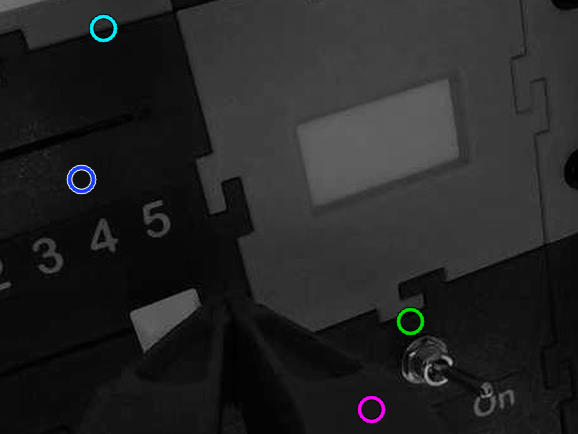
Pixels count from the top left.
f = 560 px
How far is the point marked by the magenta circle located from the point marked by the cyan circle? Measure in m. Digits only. 0.105
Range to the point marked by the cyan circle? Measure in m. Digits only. 0.130
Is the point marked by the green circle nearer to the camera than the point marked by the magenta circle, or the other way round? point marked by the magenta circle
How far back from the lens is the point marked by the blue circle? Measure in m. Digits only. 0.135
